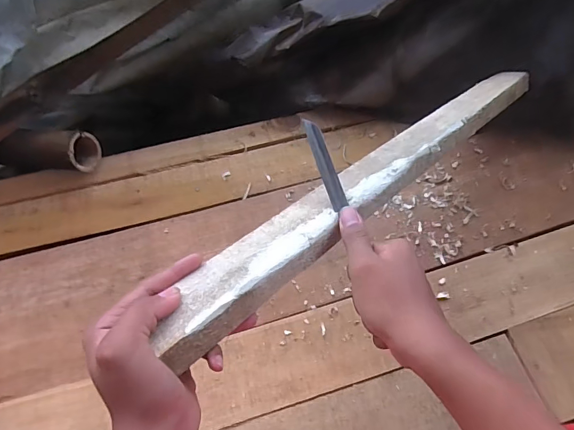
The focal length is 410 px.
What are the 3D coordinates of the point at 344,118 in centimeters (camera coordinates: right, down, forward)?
(10.6, -17.8, 76.8)

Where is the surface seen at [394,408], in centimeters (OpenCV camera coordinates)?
(13.3, 24.0, 51.4)

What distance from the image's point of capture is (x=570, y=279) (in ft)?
1.936

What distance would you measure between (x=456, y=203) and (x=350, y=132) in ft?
0.733

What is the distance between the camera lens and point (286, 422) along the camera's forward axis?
50.7 centimetres

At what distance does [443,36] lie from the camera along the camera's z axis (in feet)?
2.236

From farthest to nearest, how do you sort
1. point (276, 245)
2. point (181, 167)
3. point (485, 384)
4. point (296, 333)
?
point (181, 167), point (296, 333), point (276, 245), point (485, 384)

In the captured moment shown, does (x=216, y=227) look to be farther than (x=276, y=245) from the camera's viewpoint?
Yes

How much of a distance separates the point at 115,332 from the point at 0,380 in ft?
1.329

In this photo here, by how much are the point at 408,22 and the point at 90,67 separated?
55.7cm

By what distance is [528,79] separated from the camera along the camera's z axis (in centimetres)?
64.6

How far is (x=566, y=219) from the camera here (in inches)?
25.19

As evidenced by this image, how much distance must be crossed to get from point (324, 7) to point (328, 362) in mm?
546

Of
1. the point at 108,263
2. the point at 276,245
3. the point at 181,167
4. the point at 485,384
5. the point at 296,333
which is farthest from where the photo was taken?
the point at 181,167

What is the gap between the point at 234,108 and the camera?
1064mm

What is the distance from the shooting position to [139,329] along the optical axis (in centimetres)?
26.5

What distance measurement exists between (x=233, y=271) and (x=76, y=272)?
39.6 cm

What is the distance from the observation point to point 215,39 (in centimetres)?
74.2

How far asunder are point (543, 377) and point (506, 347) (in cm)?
5.3

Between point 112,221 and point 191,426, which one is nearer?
point 191,426

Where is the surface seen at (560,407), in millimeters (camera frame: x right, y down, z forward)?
(337, 237, 511)

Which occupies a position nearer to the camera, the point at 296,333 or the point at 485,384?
the point at 485,384

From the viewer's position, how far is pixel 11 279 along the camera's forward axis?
0.602 m
